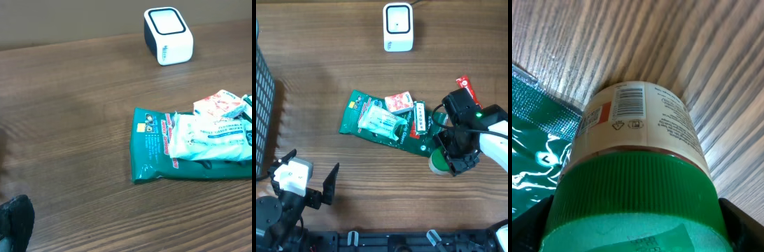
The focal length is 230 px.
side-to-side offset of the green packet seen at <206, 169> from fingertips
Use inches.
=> 3.0 to the right
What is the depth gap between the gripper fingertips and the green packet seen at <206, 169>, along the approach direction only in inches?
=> 7.3
